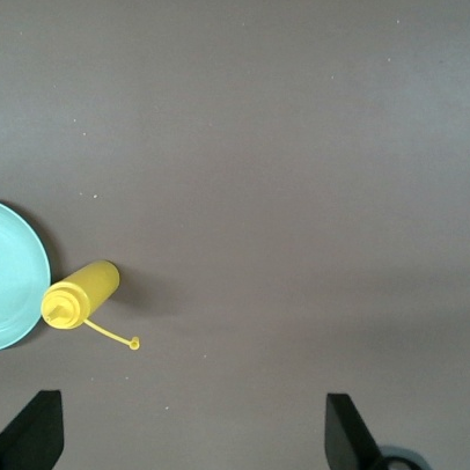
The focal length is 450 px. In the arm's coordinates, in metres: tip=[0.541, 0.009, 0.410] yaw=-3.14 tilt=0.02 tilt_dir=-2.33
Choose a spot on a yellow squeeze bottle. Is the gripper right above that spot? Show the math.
Yellow squeeze bottle: at (75, 296)
Where the gripper would land: (213, 253)
Gap right in the picture: about -0.130 m
Gap up in the picture: about -0.020 m
Picture right, in the arm's axes = (cos(yaw), sin(yaw)) = (cos(-3.14), sin(-3.14)) = (-1.000, -0.002)
Picture up, in the arm's axes = (-sin(yaw), cos(yaw)) = (0.002, -1.000)
Move = gap right * picture right + gap up * picture up = -0.130 * (-1.000, -0.002) + (-0.020) * (0.002, -1.000) = (0.130, 0.020) m
Target = tip + move = (0.541, 0.009) + (0.130, 0.020) = (0.671, 0.029) m
Length of the move = sqrt(0.130^2 + 0.020^2) = 0.132 m
Lined up (within 0.02 m)? 0.132 >= 0.02, so no
